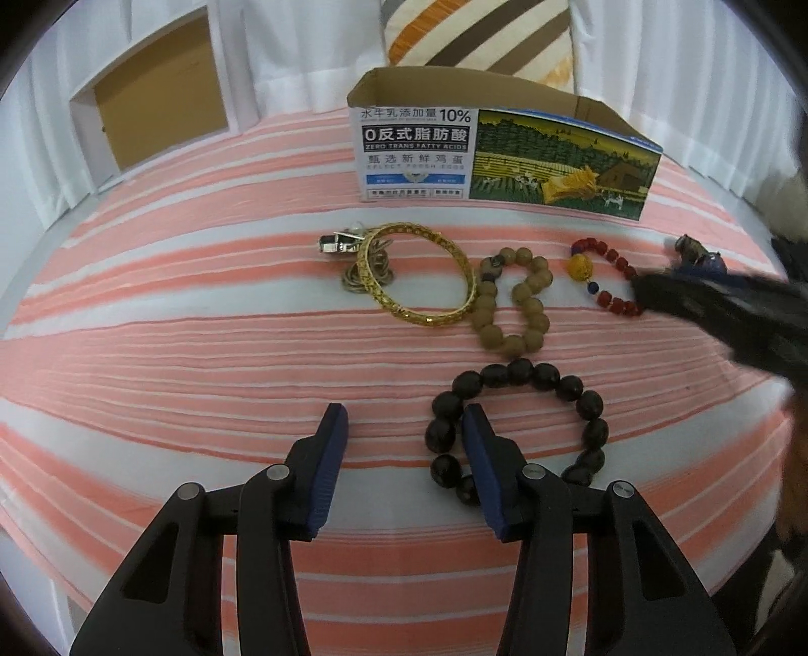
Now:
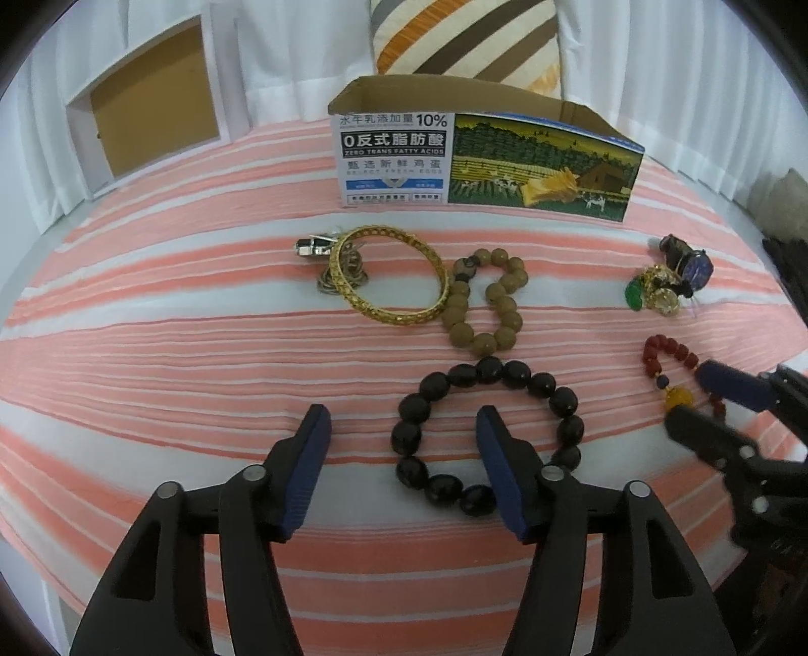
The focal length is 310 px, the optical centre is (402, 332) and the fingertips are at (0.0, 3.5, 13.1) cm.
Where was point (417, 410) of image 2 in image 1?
[448, 407]
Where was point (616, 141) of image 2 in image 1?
[636, 140]
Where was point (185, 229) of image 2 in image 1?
[197, 223]
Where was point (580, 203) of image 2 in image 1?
[599, 201]
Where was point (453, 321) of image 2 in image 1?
[482, 322]
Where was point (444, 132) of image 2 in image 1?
[467, 128]
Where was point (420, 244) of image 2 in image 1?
[446, 243]
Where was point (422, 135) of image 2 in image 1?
[445, 130]
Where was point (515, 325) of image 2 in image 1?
[542, 327]
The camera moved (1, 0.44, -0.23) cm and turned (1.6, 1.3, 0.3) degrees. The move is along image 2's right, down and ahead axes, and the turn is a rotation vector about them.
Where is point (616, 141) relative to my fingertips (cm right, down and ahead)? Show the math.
Same point in image 1: (636, 140)
Lens distortion: too large to triangulate
Depth ≈ 17.2 cm
Right of the camera ≈ 17.6 cm
Down from the camera ≈ -15.7 cm
From the fingertips = (right, down, depth) - fingertips = (17.6, -15.7, 17.2) - (0.0, 3.5, 13.1) = (17.6, -19.2, 4.1) cm
Between the fingers? no
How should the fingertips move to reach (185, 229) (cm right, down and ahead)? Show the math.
Same point in image 1: (197, 223)
Lens distortion: too large to triangulate
Depth ≈ 22.7 cm
Right of the camera ≈ -20.4 cm
Down from the camera ≈ -9.7 cm
From the fingertips = (right, down, depth) - fingertips = (-20.4, -9.7, 22.7) - (0.0, 3.5, 13.1) = (-20.4, -13.2, 9.6) cm
Between the fingers? no
